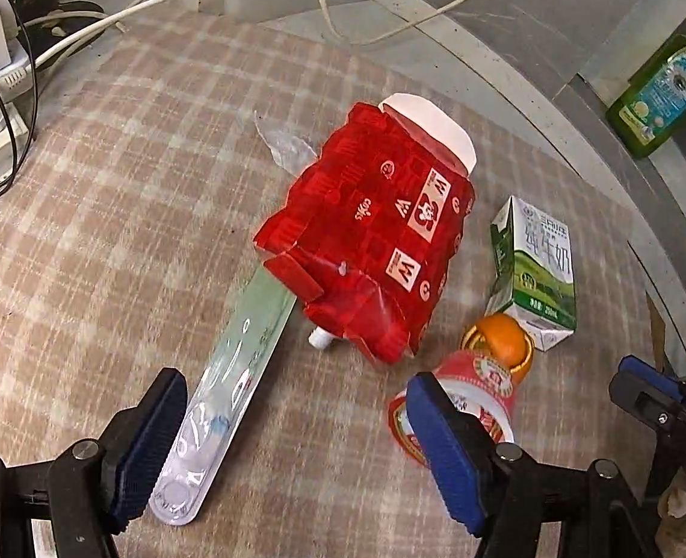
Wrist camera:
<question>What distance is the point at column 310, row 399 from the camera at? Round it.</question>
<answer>20 cm</answer>
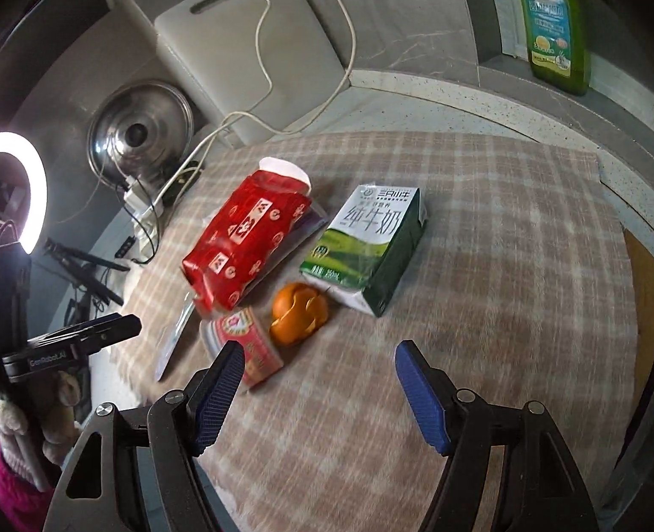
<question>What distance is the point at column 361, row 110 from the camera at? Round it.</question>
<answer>41 cm</answer>
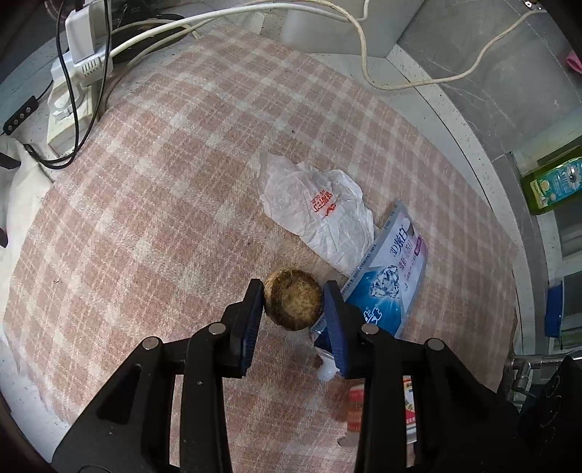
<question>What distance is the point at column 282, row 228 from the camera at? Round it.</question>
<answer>16 cm</answer>
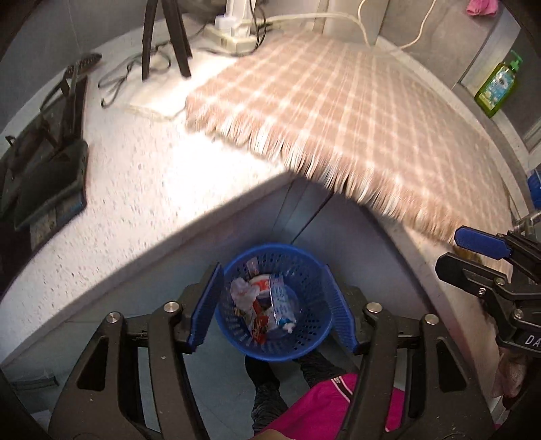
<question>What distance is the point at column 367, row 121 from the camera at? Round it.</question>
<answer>25 cm</answer>
